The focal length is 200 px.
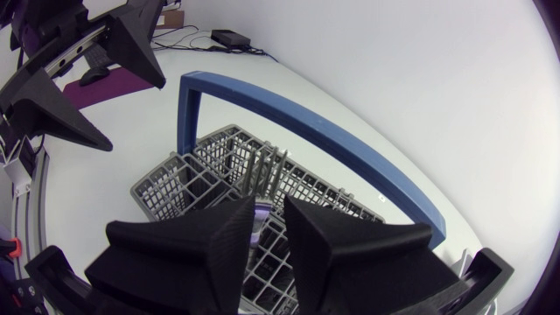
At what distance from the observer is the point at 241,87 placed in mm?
111

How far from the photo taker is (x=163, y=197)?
6.14 inches

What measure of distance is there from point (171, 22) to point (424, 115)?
2.213m

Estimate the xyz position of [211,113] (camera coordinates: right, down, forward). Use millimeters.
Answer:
(-143, -81, 451)

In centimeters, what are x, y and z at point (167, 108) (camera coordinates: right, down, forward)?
(-25.3, -9.5, 42.9)

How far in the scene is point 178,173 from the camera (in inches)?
6.73

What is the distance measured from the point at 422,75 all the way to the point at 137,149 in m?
0.747

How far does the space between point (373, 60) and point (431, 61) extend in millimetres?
205

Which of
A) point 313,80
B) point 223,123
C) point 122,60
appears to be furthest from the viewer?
point 313,80

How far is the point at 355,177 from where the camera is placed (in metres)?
0.409

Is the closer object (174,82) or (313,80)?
(174,82)

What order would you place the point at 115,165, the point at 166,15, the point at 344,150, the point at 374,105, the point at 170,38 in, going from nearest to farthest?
the point at 344,150 → the point at 115,165 → the point at 374,105 → the point at 170,38 → the point at 166,15

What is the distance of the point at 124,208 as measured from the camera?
0.230 meters

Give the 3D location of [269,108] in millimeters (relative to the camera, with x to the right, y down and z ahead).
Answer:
(-1, -20, 101)

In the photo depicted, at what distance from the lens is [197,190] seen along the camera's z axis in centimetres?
17.4

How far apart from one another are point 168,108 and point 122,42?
1.108ft

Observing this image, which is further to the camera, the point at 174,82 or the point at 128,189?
the point at 174,82

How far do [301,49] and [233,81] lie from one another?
75.3 cm

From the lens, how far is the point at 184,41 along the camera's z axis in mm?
861

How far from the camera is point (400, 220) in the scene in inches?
13.36

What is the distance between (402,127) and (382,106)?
0.096 meters

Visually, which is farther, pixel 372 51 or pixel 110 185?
pixel 372 51

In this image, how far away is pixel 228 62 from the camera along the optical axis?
0.728m
